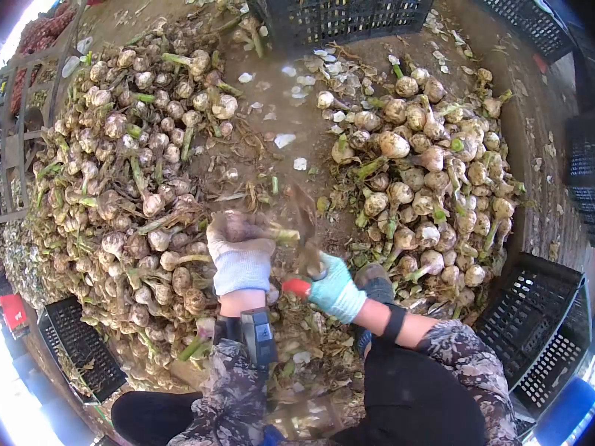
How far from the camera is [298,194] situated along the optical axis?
480mm

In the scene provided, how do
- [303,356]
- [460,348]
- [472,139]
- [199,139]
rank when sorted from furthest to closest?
1. [199,139]
2. [303,356]
3. [472,139]
4. [460,348]

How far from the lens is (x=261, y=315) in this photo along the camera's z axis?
232 millimetres

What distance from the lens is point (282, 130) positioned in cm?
47.6

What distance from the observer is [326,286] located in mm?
292

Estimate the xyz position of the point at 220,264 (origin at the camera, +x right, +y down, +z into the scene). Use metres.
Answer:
(-0.101, 0.055, 0.289)

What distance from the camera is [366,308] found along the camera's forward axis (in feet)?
0.942

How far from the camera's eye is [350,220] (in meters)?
0.487

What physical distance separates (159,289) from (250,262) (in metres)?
0.260

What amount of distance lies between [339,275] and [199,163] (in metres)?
0.409

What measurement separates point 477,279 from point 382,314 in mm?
314

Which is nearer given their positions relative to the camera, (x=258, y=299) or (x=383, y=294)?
(x=258, y=299)

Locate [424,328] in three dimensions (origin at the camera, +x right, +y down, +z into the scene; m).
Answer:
(0.172, 0.142, 0.251)

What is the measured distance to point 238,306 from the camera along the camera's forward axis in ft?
0.873

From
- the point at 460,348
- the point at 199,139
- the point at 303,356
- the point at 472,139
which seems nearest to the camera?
the point at 460,348

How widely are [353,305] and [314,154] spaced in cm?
32.4

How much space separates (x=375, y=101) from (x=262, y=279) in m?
0.452

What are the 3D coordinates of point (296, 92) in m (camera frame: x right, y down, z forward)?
(-0.003, -0.299, 0.462)

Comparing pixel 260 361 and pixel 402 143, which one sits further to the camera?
pixel 402 143

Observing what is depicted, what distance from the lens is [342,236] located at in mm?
487

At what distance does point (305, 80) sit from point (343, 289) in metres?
0.454

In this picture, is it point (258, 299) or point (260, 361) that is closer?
point (260, 361)

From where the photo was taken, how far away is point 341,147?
0.477m
